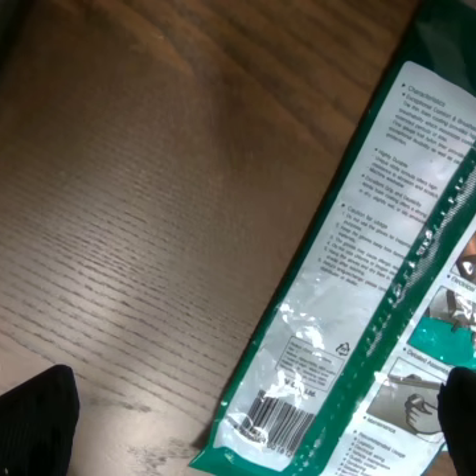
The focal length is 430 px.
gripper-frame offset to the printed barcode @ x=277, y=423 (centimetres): 1.3 to the right / 13.6 down / 10.7 forward
